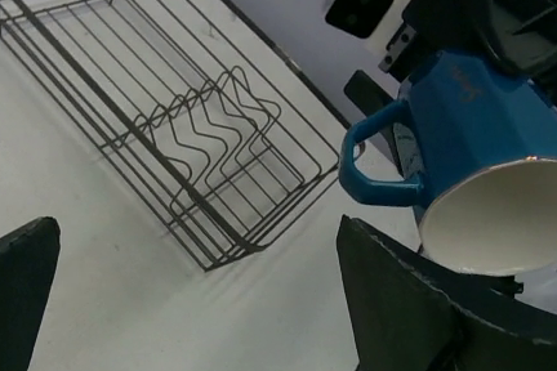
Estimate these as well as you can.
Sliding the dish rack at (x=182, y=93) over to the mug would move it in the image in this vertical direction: down.
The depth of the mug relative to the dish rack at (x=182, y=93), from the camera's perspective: closer.
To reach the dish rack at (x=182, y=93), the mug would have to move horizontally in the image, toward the left.
